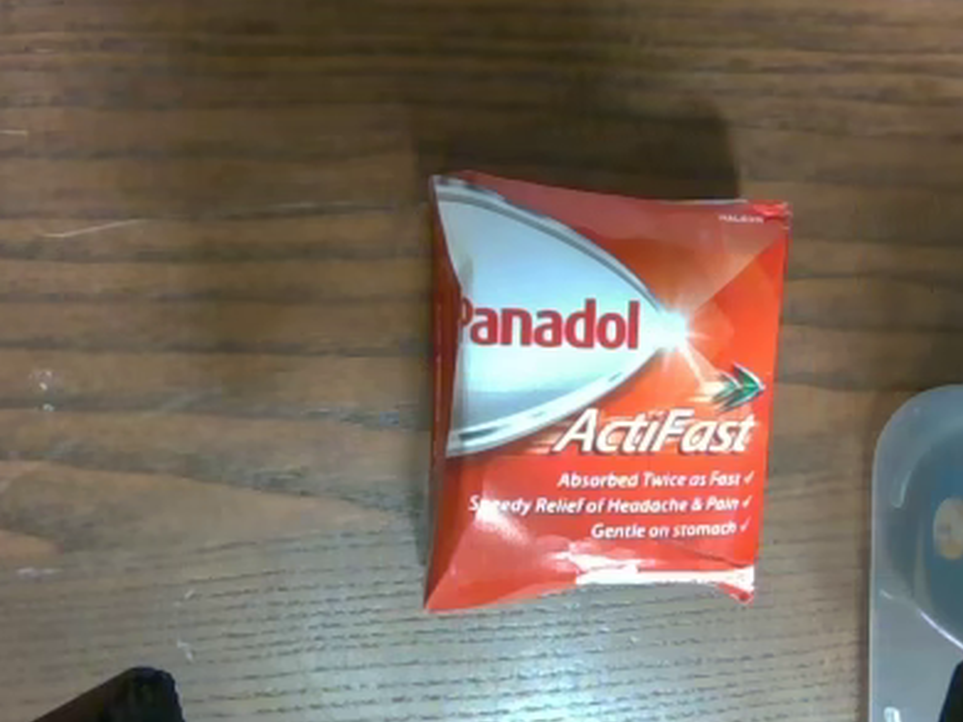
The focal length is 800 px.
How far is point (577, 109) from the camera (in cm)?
17.8
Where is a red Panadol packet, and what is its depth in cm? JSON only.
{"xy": [604, 294], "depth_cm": 14.8}
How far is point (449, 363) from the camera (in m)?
0.155
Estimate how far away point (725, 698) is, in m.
0.205
